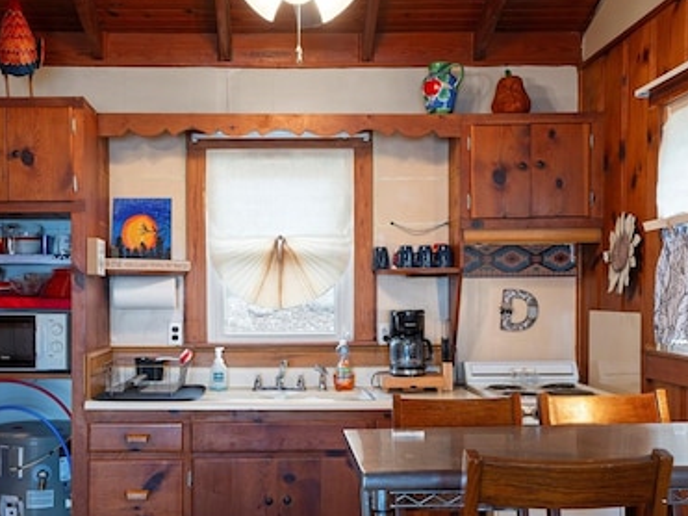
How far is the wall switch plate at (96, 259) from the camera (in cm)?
332.0
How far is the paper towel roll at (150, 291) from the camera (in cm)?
364.3
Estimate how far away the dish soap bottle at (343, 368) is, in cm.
359.4
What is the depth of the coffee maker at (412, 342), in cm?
356.6
